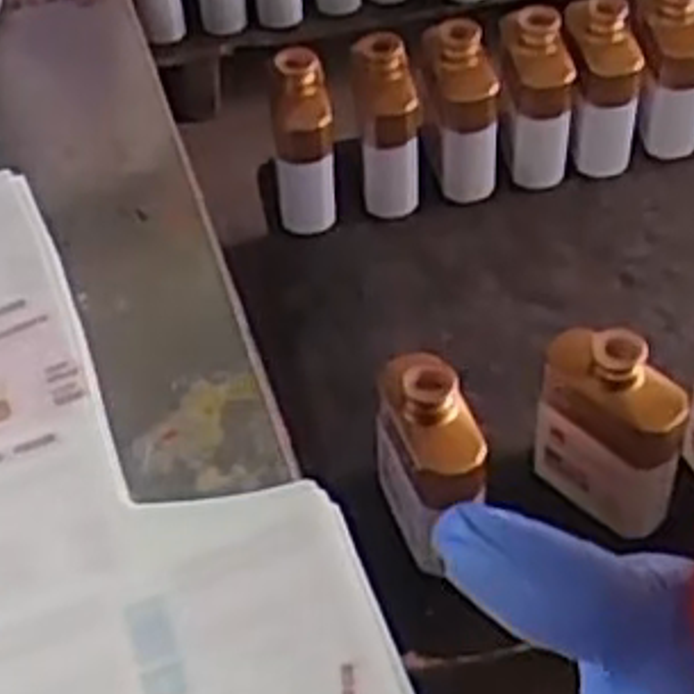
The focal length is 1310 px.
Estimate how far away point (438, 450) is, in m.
0.938
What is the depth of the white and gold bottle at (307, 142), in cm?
121.5
